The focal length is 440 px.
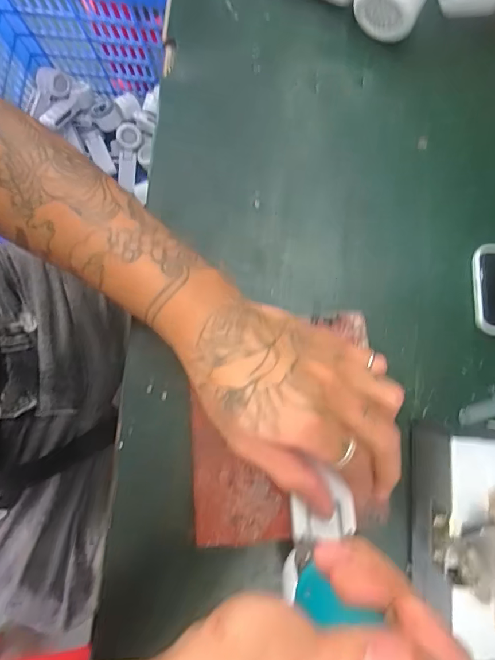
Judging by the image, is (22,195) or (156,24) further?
(156,24)

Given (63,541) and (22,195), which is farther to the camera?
(63,541)

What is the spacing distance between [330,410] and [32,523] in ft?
1.22

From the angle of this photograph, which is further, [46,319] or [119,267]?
[46,319]

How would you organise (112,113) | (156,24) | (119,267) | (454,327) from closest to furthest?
(119,267) < (454,327) < (156,24) < (112,113)

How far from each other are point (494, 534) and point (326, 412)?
0.402 feet

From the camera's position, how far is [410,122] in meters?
0.37

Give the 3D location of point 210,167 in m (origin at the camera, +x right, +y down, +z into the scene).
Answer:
(-0.032, -0.146, 0.385)

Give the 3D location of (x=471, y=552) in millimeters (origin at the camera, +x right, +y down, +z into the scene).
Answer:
(134, 131, 271)

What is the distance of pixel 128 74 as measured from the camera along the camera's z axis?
3.289 ft

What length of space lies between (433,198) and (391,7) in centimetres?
16.9

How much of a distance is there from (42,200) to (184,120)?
154mm

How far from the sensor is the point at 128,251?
0.29m

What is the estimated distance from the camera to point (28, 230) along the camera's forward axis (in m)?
0.30

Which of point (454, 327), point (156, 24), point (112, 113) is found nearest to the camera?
point (454, 327)

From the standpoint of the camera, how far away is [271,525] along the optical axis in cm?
31.3

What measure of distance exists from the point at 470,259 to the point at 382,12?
0.23 metres

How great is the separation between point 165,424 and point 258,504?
9.4 centimetres

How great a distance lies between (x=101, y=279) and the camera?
0.29 metres

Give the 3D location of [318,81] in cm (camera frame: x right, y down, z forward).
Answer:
(6.4, -22.5, 36.7)

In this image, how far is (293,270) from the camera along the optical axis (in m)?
0.38

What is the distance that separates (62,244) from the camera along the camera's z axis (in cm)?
29.6

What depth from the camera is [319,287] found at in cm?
37.7
